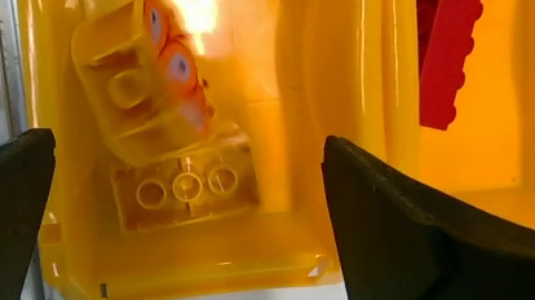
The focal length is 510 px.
(1) Slicing the image top to bottom at a point between the rounded yellow lego at (141, 79) and the red brick at (445, 52), would the rounded yellow lego at (141, 79) be in the left or right half?
Solution: left
(2) To stop the red brick at (445, 52) from being pushed sideways into the rounded yellow lego at (141, 79), which side of the red brick at (445, 52) should a stopper go on, right or left, as the camera sees it?
Solution: left
